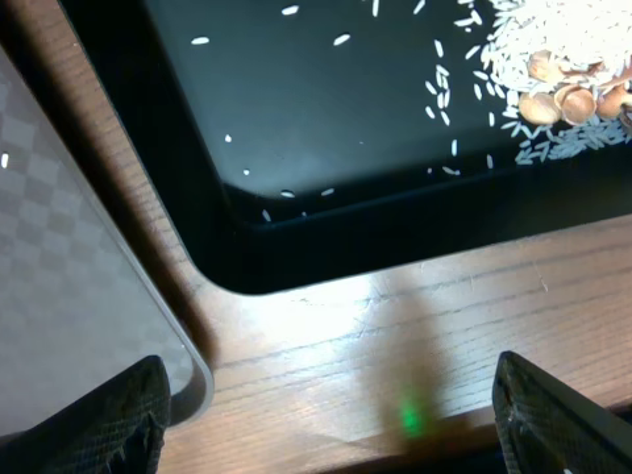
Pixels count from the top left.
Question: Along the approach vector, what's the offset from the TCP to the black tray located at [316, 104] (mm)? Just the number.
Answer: 113

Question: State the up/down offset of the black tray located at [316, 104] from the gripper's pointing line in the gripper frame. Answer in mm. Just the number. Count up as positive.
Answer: +46

